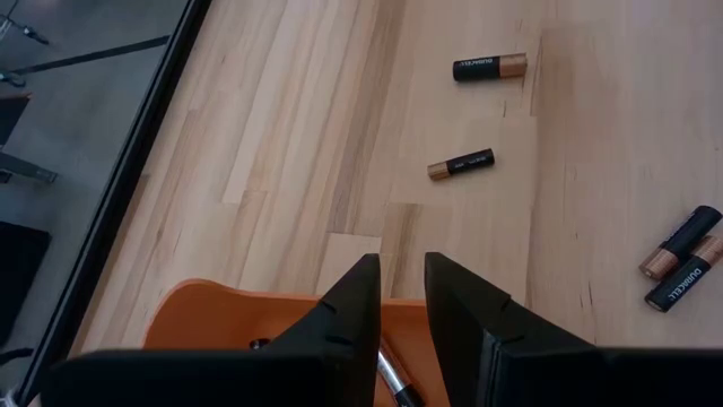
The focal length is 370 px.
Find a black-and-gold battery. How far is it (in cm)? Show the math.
Position in the image: (501, 67)
Edge pixels: (453, 71), (527, 64)
Size in the image = sqrt((527 - 453)**2 + (71 - 64)**2) = 74 px
True size ~ 4.9 cm
Depth = focal length * true size / size in the image = 370 * 4.9 / 74 = 24.5 cm
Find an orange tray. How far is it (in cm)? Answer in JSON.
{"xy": [211, 317], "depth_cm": 22.1}
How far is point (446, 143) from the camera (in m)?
0.257
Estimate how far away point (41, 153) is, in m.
2.359
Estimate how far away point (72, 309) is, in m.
0.344
